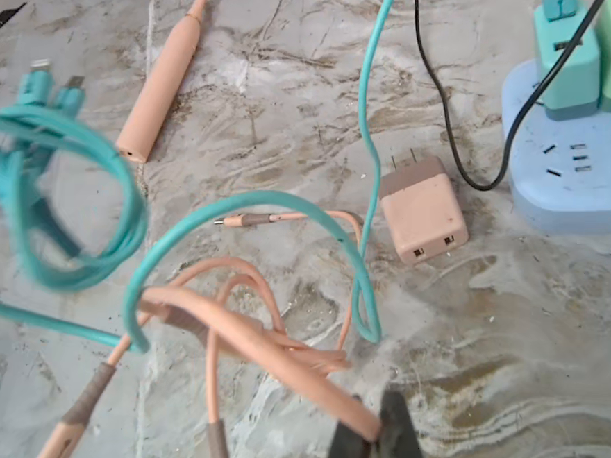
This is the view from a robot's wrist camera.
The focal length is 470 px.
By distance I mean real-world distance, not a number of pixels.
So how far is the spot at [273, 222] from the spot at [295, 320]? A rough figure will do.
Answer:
My estimate is 0.06 m.
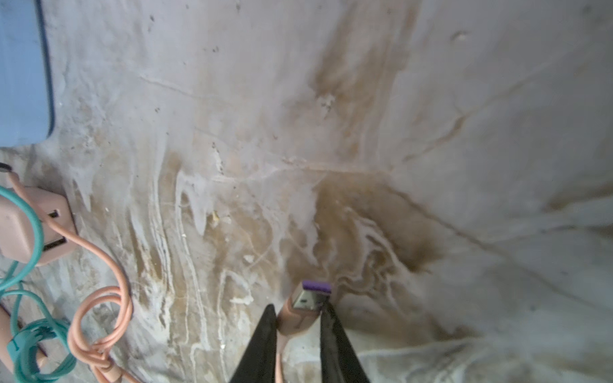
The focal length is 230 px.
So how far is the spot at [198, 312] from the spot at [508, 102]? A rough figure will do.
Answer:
My estimate is 0.16 m.
